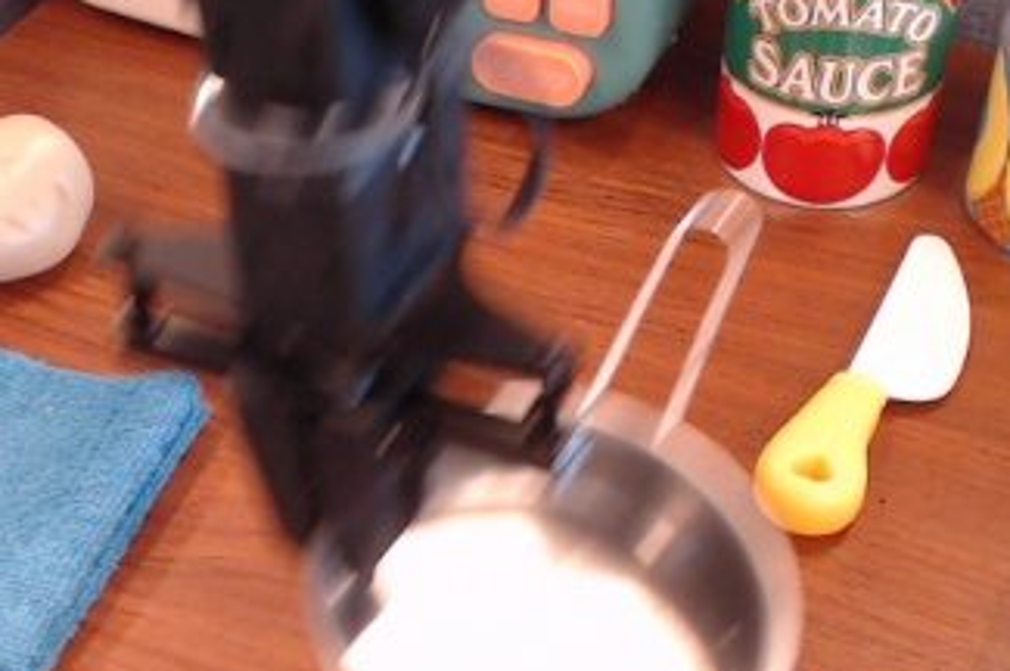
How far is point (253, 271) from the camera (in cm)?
35.4
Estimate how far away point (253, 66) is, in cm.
32.1
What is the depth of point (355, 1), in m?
0.310
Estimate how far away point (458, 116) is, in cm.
35.7
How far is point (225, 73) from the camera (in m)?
0.325
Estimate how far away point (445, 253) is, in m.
0.369
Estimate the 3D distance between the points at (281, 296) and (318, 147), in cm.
4.3
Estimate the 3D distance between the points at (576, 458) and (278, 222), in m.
0.073
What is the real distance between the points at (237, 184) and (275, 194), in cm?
0.8
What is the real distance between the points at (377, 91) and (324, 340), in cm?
5.0
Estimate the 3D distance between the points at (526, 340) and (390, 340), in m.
0.025
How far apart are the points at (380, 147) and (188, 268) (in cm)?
6.4
